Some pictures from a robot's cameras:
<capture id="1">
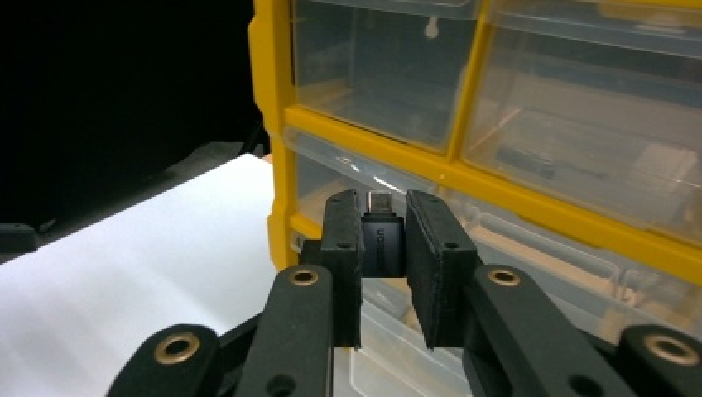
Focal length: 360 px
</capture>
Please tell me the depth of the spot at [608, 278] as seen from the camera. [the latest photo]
roughly 17.0 centimetres
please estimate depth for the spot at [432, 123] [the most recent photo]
roughly 19.2 centimetres
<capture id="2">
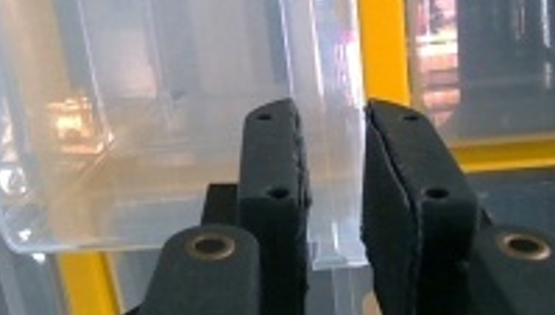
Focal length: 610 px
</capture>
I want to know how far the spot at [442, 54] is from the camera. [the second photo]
roughly 16.2 centimetres
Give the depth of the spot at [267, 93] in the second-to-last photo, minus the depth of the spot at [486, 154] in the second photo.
7.6 centimetres
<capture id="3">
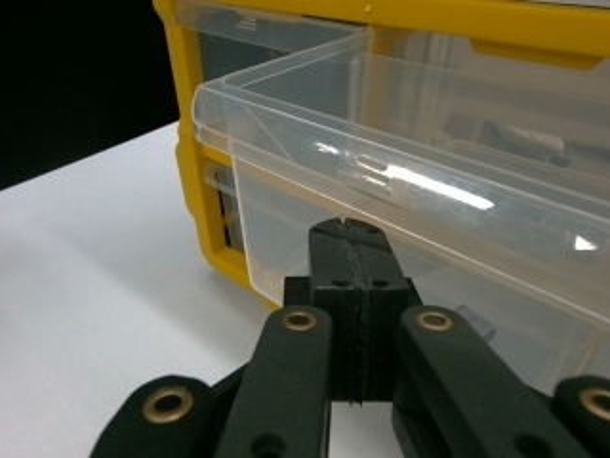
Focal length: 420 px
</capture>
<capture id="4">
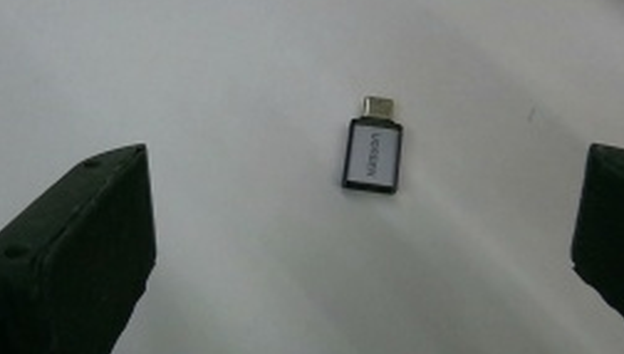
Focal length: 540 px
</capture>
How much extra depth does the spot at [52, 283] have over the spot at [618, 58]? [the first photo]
roughly 24.1 centimetres
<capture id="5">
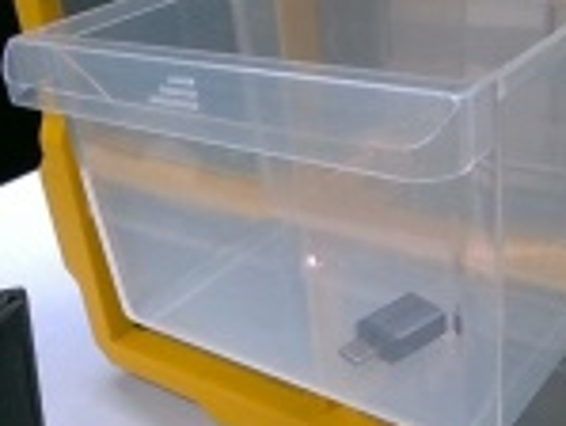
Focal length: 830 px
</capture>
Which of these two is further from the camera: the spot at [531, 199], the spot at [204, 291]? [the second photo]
the spot at [531, 199]
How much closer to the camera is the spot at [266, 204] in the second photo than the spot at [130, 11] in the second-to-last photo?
8.1 centimetres
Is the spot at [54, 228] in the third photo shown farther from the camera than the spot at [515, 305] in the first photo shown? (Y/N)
Y
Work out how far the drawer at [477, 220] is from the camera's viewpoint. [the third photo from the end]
roughly 8.7 centimetres
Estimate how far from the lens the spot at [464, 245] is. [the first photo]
roughly 7.7 centimetres
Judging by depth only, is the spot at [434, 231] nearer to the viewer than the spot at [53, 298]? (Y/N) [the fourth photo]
N
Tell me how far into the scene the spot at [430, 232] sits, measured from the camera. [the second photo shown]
roughly 7.9 centimetres
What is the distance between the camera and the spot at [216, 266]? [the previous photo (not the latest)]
roughly 13.7 centimetres
